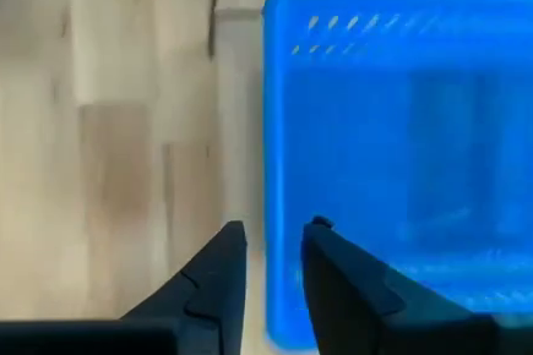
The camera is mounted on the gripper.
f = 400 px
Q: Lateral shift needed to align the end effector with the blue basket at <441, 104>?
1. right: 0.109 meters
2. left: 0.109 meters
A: 1.
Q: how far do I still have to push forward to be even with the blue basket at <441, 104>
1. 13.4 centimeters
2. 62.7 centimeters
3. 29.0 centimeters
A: 1.
